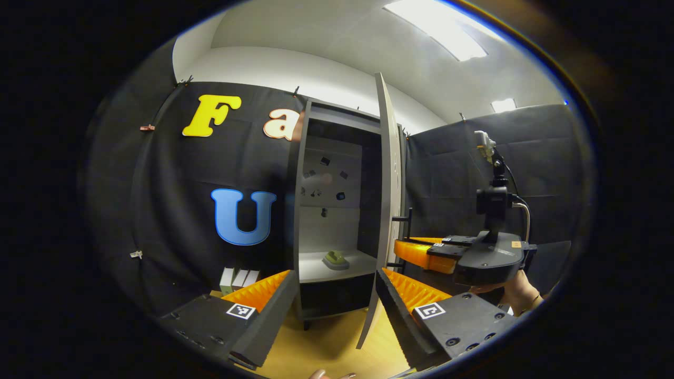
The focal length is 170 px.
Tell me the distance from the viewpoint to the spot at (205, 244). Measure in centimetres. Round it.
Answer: 60cm
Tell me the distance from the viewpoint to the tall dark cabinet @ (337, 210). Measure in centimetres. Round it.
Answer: 81cm
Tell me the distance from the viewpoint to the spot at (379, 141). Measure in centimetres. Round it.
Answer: 72cm
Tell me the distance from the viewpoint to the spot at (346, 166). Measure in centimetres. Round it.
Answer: 85cm
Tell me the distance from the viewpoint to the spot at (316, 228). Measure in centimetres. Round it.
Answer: 77cm
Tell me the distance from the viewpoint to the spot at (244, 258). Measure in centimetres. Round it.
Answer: 70cm
